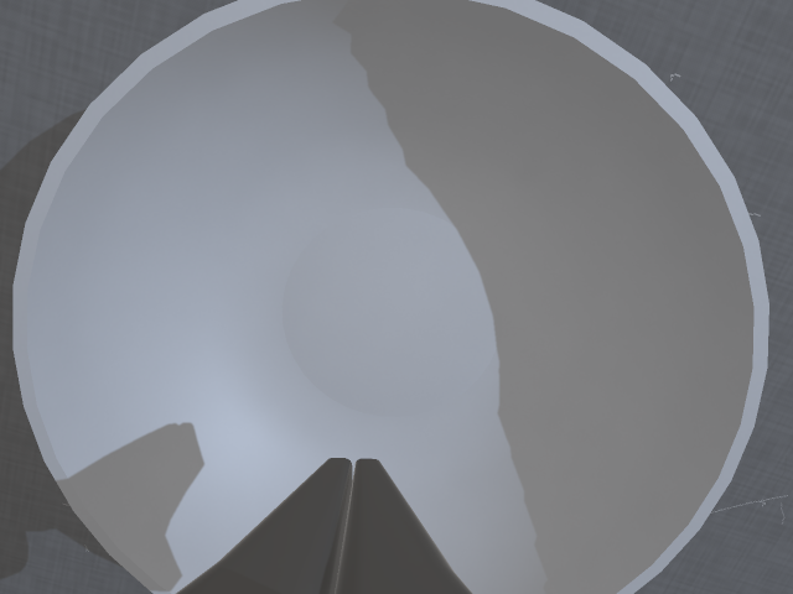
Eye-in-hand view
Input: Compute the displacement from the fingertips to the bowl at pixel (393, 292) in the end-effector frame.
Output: right by 0.5 cm, up by 1.9 cm, forward by 6.4 cm
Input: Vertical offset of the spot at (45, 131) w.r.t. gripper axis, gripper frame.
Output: up by 6.2 cm
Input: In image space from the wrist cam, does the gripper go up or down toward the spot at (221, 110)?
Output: up
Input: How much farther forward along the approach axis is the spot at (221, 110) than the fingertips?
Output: roughly 4.0 cm
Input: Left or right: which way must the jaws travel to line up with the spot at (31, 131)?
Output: left
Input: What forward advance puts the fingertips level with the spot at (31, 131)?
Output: roughly 6.7 cm
